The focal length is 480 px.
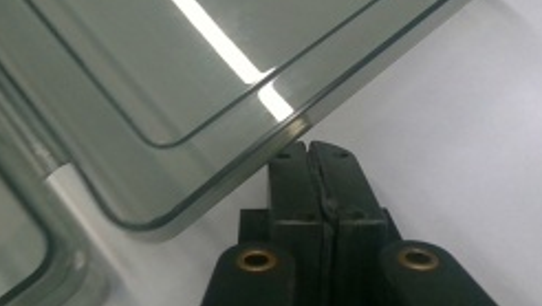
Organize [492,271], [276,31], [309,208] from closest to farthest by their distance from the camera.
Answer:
[309,208] → [492,271] → [276,31]

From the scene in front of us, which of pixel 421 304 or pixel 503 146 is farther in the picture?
pixel 503 146

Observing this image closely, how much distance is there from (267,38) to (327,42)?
0.055 ft

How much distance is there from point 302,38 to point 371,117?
30mm

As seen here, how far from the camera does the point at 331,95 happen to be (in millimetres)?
128

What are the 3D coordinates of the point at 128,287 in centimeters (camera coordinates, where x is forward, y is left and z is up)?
(10.7, 3.2, -3.0)

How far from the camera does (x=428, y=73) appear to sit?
0.134 meters

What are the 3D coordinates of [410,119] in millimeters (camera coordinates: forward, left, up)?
(127, -37, 9)

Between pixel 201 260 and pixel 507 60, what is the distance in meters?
0.102

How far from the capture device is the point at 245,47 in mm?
133

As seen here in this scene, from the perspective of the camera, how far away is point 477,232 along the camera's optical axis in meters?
0.116

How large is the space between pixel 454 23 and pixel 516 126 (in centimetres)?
3.6

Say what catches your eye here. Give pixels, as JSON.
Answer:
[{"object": "lid", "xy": [186, 9]}]

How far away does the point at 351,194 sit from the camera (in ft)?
0.281

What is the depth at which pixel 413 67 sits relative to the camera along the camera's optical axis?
134 mm

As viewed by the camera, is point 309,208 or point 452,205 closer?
point 309,208

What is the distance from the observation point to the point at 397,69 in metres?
0.134

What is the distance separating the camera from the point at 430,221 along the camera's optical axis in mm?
117
